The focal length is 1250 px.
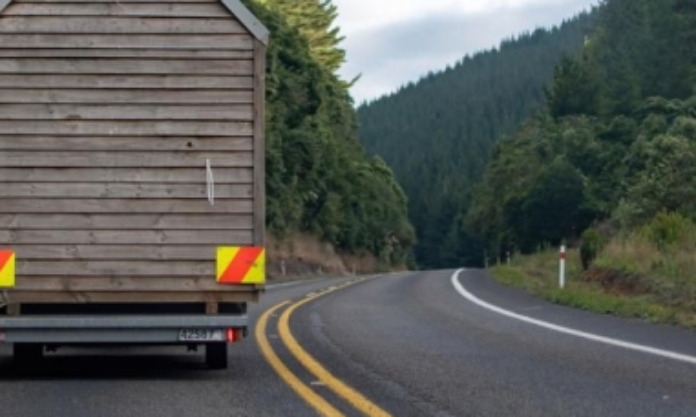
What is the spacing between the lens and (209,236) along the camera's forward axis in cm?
1093

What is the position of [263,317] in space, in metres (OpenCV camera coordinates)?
(-1.30, 1.68, 19.43)

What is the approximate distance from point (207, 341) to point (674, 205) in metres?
34.4

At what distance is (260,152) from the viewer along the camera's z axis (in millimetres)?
10880

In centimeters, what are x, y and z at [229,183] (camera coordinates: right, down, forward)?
(-104, -22, 1095)

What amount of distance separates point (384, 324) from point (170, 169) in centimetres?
701

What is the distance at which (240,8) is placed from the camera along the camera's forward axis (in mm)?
11009

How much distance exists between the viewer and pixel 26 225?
10861 millimetres

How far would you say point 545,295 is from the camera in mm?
25645

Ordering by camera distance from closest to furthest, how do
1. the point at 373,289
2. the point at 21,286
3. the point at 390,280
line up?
the point at 21,286 < the point at 373,289 < the point at 390,280

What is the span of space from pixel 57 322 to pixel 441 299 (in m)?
15.7

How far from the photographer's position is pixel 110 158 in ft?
35.9

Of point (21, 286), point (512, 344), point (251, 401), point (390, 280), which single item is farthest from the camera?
point (390, 280)

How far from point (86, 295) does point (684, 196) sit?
3411cm

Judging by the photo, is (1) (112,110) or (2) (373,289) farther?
(2) (373,289)

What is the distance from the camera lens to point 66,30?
36.4ft

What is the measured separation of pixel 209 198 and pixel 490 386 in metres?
3.03

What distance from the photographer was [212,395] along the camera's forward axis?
367 inches

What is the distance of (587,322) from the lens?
17398 millimetres

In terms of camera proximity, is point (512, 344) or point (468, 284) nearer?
point (512, 344)

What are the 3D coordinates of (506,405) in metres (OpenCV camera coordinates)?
(1.08, 1.33, 8.49)

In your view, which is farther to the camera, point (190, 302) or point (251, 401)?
point (190, 302)

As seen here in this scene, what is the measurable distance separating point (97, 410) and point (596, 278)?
20.3m
